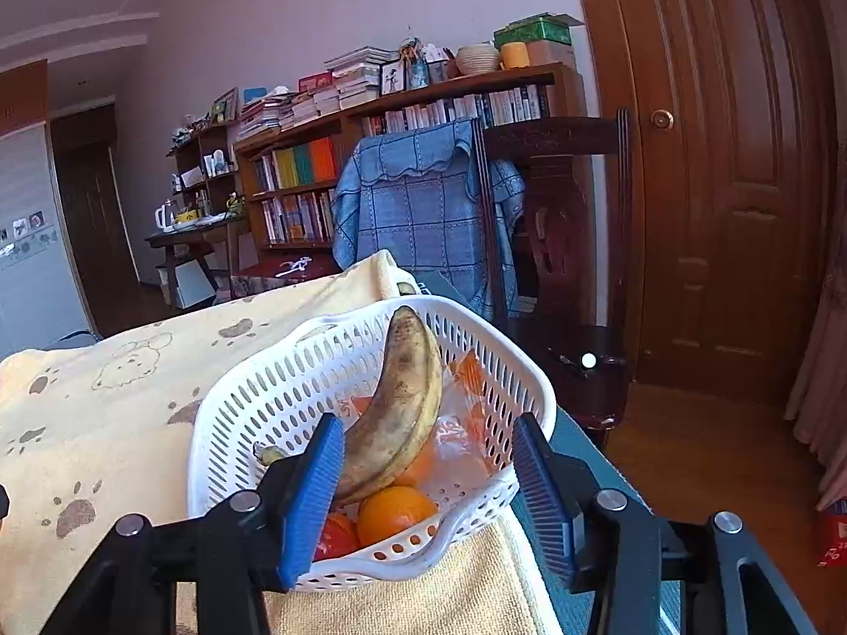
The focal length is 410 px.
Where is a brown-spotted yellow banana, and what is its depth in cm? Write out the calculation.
Pixel: (386, 438)
Edge pixels: (370, 404), (433, 429)
Size in pixels = √((433 − 370)² + (429 − 404)²) = 68 px
Actual size ≈ 3.0 cm
Depth = focal length × actual size / size in pixels = 410 × 3.0 / 68 = 18.1 cm
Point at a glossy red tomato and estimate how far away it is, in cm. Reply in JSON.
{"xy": [338, 540], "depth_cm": 15.5}
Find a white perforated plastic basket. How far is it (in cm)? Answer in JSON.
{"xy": [271, 399], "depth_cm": 25.0}
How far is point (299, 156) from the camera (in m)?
1.720
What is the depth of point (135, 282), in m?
4.483
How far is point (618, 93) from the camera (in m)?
1.032
